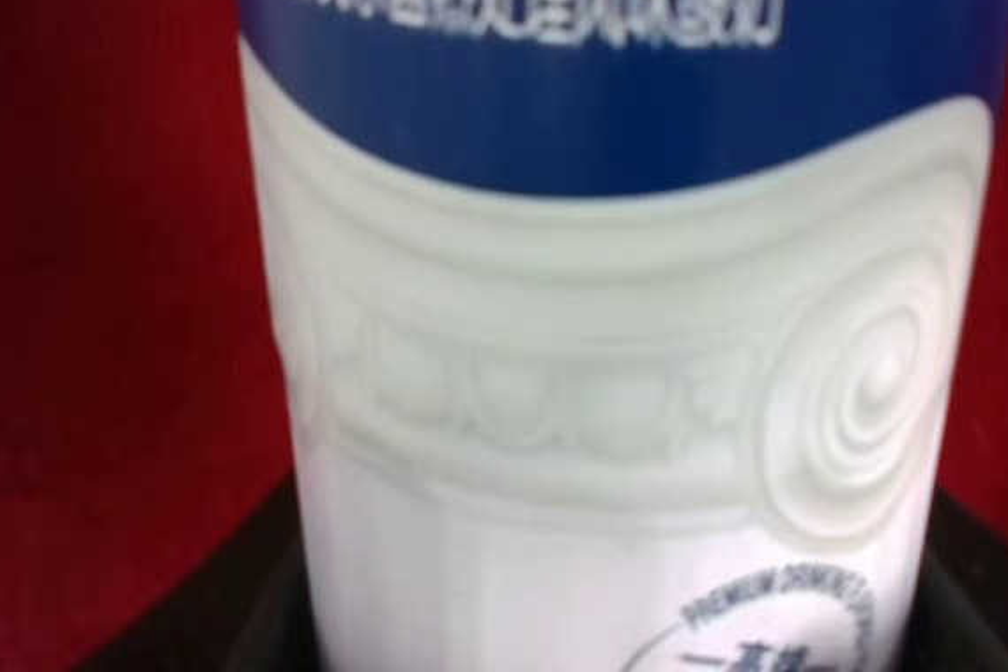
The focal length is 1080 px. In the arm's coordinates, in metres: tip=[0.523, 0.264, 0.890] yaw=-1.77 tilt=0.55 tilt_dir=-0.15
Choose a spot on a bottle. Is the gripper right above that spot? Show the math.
Bottle: pixel (625, 105)
Where the gripper would land: (590, 501)
Error right in the image ≈ 0.004 m
Error up in the image ≈ 0.027 m
Image right, in the arm's axes = (cos(yaw), sin(yaw)) = (cos(-1.77), sin(-1.77)) = (-0.198, -0.980)
Image up, in the arm's axes = (-sin(yaw), cos(yaw)) = (0.980, -0.198)
Move = error right · image right + error up · image up = 0.004 · (-0.198, -0.980) + 0.027 · (0.980, -0.198) = (0.026, -0.009) m
Target = tip + move = (0.523, 0.264) + (0.026, -0.009) = (0.549, 0.255) m
Distance to move = √(0.026² + (-0.009)²) = 0.028 m
Lined up (within 0.02 m)? 0.028 ≥ 0.02, so no
